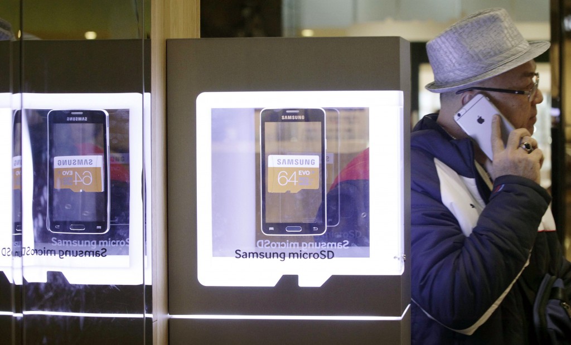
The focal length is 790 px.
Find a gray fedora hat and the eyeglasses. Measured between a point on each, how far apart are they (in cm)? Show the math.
Gray fedora hat: at (478, 50), depth ≈ 169.2 cm
Eyeglasses: at (508, 91), depth ≈ 169.3 cm
Difference in the image plane ≈ 10.8 cm
Depth difference = 169.3 - 169.2 = 0.1 cm
Distance = √(difference in the image plane² + depth difference²) = √(10.8² + 0.1²) = 10.8 cm
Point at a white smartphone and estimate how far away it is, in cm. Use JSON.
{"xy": [482, 122], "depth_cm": 168.0}
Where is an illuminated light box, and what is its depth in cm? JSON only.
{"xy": [296, 188], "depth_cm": 145.4}
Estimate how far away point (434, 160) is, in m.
1.661
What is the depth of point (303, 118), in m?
1.451
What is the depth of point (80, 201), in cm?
139.9
